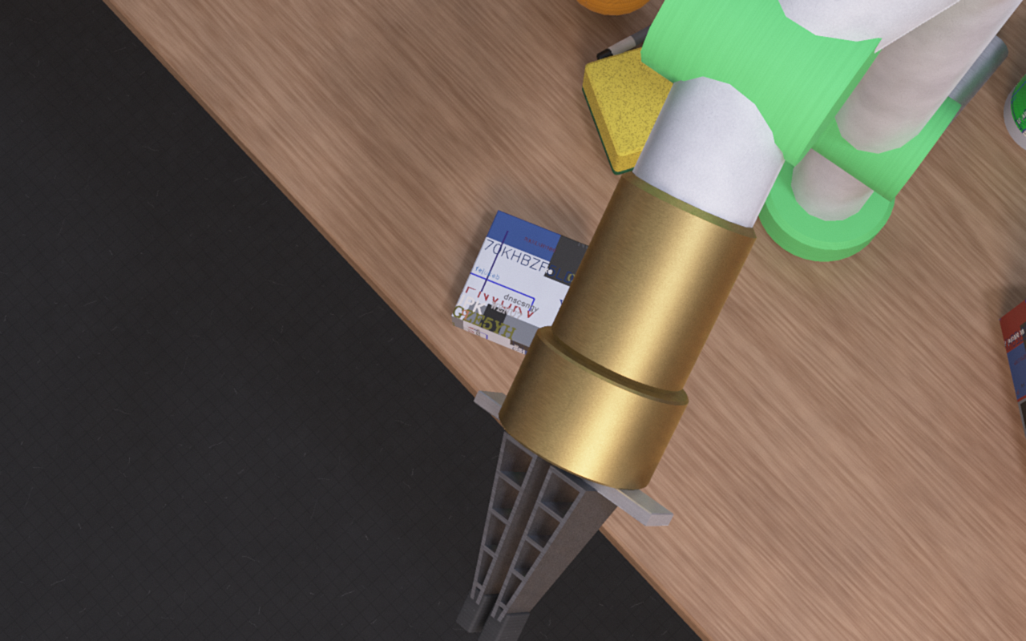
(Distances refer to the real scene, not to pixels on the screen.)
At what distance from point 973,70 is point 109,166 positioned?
133.7 cm

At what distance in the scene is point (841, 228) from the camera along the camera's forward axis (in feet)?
3.205

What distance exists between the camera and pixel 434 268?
3.286 feet

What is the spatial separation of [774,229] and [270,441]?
3.545 feet

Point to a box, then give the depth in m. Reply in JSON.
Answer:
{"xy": [517, 282], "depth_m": 0.972}

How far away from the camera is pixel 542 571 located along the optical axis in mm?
613

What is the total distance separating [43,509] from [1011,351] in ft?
4.389

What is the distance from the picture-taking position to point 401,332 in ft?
6.443

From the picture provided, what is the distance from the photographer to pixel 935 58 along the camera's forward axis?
2.138ft

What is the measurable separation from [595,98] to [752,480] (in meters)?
0.281

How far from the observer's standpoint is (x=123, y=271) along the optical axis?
1.980m

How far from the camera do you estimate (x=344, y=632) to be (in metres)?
1.861

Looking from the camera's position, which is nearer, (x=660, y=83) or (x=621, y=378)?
(x=621, y=378)

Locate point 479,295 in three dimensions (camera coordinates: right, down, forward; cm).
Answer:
(-2.2, -1.7, 96.9)

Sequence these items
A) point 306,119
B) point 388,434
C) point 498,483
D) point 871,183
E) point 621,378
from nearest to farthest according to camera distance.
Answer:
point 621,378, point 498,483, point 871,183, point 306,119, point 388,434

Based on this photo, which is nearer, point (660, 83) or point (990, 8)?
point (990, 8)

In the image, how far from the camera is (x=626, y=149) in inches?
38.74

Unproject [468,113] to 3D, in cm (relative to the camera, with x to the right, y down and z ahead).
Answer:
(-3.2, -14.8, 103.1)
